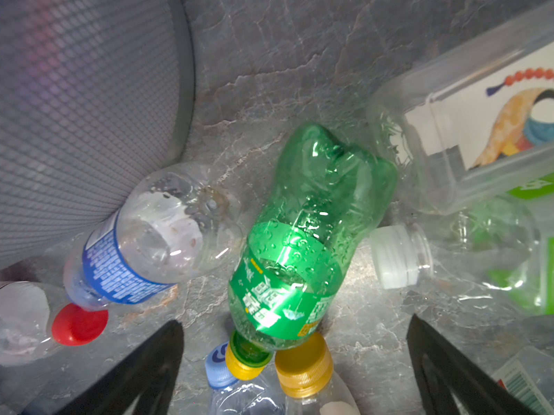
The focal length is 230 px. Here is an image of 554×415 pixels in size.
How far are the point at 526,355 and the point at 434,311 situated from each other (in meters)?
0.060

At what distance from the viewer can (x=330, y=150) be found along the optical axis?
0.342 feet

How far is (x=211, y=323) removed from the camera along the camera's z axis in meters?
0.216

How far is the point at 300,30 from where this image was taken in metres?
0.135

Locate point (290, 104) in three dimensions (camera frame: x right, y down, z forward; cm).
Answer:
(0.9, -6.2, 14.8)

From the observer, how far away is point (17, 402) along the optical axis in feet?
1.075

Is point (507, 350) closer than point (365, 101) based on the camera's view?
No

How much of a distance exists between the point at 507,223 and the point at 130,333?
304 millimetres

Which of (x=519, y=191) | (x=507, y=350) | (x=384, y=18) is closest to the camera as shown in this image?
(x=519, y=191)

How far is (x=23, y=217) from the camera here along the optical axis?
102 millimetres

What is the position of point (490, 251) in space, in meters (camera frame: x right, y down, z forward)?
(0.092, 0.018, 0.094)

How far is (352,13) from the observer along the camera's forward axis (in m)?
0.126

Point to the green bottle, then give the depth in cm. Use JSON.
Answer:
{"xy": [305, 233], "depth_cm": 11.1}

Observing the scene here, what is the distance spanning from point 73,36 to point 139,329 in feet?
0.763

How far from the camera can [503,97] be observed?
0.071 m

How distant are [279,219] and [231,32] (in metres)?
0.115

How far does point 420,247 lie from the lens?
0.112 m

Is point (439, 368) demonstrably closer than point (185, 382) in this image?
Yes
